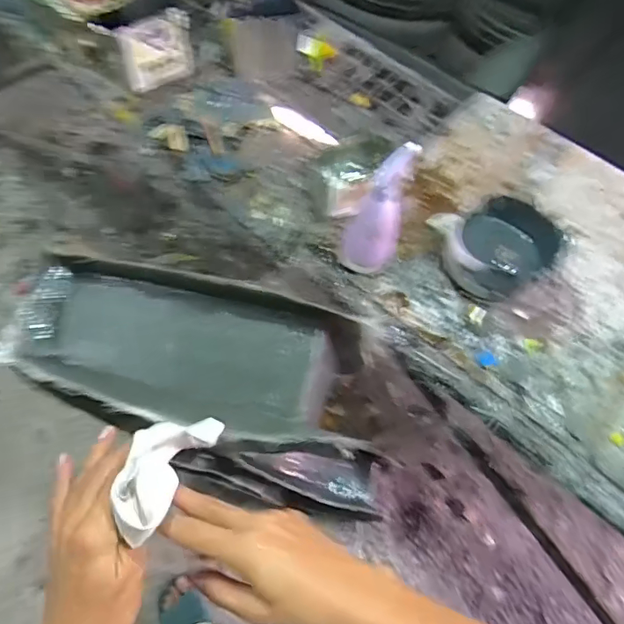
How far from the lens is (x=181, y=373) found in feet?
2.09

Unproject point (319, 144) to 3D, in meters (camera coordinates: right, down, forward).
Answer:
(0.015, -0.338, 0.986)

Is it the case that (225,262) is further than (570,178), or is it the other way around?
(225,262)

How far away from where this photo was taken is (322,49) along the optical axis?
43.52 inches

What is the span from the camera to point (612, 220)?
922 mm

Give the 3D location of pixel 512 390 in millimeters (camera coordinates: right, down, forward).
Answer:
(308, 121, 749)

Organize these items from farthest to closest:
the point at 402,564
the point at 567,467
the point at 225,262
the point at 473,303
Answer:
the point at 225,262, the point at 402,564, the point at 473,303, the point at 567,467

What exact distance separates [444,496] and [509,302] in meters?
0.80

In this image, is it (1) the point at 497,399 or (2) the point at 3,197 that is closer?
(1) the point at 497,399

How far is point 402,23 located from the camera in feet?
5.80

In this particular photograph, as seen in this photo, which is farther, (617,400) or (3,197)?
(3,197)

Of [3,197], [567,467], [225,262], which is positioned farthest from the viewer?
[3,197]

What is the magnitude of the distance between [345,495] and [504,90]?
4.492ft

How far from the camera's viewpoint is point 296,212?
933 millimetres

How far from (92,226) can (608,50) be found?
5.581ft

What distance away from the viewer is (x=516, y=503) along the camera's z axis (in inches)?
32.07

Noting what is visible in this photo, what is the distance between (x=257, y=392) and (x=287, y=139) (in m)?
0.56

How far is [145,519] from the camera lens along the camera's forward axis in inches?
12.55

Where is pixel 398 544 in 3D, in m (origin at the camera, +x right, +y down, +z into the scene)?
(0.232, 0.622, 1.309)

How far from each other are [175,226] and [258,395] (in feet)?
3.93

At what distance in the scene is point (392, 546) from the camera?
130.0 cm

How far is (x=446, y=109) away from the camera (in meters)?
1.05

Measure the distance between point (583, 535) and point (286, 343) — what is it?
1.18 meters
